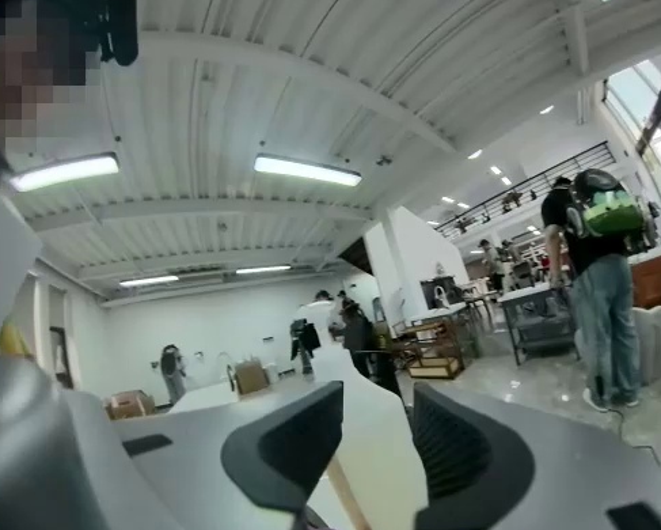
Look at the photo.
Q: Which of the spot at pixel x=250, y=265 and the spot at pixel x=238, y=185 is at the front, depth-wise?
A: spot at pixel x=238, y=185
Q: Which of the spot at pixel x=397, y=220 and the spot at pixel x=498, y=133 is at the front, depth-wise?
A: spot at pixel x=498, y=133
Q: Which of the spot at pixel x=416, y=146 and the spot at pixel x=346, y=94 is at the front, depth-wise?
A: spot at pixel x=346, y=94
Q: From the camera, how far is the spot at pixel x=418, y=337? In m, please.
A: 2.73
